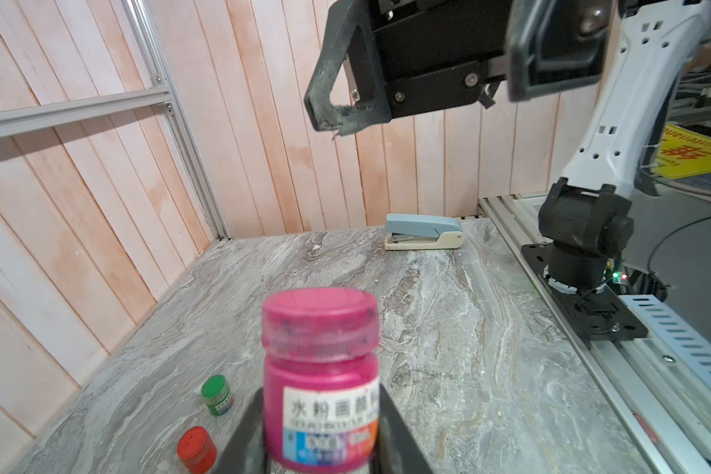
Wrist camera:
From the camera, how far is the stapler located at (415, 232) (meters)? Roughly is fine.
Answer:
Around 0.56 meters.
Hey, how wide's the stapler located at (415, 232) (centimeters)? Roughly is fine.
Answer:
6 centimeters, roughly.
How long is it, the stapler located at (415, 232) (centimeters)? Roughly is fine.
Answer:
Probably 14 centimeters.
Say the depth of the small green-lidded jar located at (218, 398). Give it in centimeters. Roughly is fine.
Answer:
I'd say 37 centimeters.
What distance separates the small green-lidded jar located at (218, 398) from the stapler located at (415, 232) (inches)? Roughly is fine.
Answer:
Somewhere around 16 inches.
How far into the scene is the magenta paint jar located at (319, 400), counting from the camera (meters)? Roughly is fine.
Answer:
It's 0.07 meters away.
